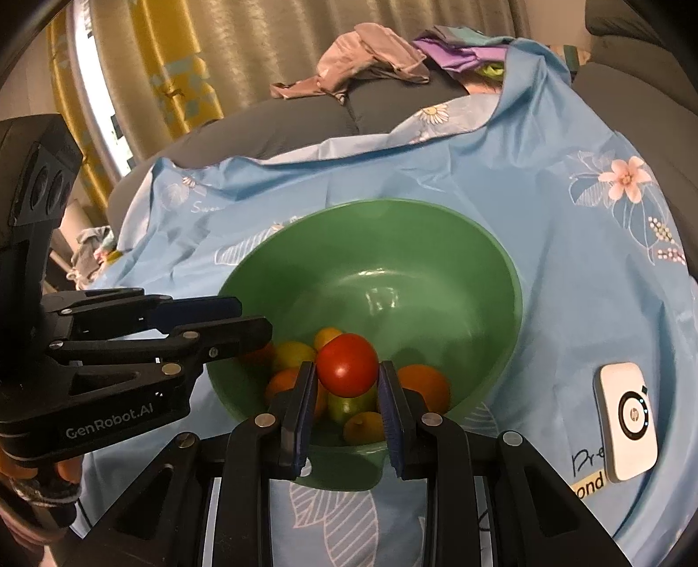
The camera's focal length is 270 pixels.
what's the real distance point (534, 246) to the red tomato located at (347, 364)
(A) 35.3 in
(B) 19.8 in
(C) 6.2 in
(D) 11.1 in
(D)
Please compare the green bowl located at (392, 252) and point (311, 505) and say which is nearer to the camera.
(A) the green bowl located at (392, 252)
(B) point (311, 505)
(B)
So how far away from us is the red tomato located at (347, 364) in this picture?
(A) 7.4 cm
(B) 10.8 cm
(B)
